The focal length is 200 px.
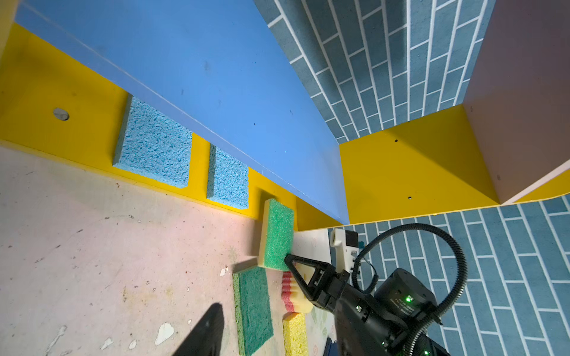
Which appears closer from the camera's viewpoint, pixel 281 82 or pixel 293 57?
pixel 281 82

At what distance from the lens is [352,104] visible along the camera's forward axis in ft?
2.01

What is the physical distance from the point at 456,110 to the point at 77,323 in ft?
2.11

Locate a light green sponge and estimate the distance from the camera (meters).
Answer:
(278, 234), 0.359 meters

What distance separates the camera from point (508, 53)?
253 mm

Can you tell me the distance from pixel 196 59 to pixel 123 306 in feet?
0.73

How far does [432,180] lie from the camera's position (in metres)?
0.40

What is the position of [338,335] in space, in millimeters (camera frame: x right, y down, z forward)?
(26, 56, 85)

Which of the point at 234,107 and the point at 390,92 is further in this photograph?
the point at 390,92

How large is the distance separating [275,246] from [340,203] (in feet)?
0.59

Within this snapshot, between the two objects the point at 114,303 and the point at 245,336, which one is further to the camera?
the point at 245,336

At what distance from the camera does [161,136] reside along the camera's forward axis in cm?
23.7

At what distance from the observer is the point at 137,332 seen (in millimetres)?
204

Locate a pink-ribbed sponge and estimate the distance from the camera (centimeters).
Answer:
[293,293], 40.6 centimeters

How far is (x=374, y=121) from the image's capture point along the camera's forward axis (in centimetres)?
70.1

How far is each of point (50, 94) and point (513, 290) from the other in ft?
3.17

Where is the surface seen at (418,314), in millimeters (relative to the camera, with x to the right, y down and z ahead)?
(190, 149, 266)

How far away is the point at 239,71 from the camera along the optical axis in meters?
0.19

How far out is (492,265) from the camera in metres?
0.57
